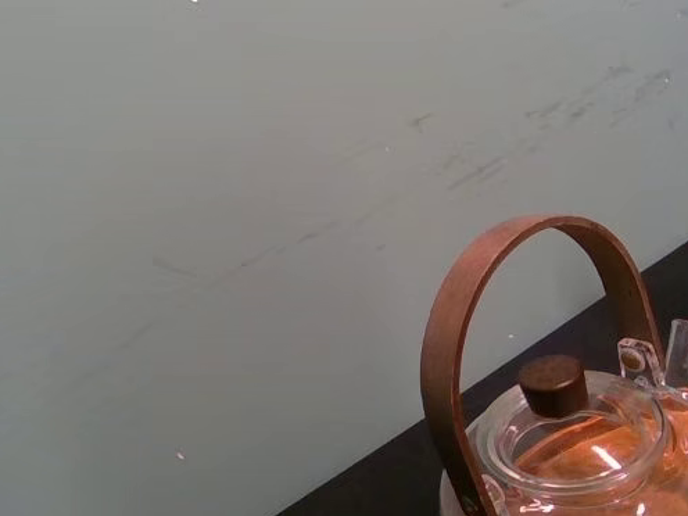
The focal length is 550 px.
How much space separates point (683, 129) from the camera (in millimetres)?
506

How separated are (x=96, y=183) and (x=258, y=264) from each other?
121mm

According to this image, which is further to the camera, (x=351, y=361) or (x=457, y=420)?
(x=351, y=361)

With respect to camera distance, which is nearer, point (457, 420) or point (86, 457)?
point (457, 420)

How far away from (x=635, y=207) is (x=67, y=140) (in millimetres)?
471

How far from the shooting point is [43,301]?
0.359 metres

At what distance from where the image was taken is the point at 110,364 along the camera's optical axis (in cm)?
37.7

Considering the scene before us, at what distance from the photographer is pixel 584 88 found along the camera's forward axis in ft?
1.524

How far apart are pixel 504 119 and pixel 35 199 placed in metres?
0.350

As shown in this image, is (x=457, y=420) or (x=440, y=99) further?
(x=440, y=99)

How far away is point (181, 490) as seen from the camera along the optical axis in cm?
40.5

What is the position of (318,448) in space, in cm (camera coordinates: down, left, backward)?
(14.9, 2.0, -43.3)

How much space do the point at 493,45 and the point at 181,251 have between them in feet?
0.942

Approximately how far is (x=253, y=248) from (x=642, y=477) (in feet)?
0.899

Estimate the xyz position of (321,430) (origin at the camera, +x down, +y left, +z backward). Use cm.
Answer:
(13.4, 1.8, -43.1)

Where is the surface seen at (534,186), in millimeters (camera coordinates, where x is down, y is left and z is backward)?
(-60, -160, -464)

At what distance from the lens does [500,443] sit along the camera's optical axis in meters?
0.235

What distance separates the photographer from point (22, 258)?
0.352m

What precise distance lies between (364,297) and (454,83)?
0.589 feet

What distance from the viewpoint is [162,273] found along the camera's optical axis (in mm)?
378

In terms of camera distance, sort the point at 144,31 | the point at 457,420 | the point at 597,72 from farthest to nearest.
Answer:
the point at 597,72 > the point at 144,31 > the point at 457,420

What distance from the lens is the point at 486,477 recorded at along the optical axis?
0.725 ft

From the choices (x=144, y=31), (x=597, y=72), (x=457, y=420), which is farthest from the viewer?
(x=597, y=72)
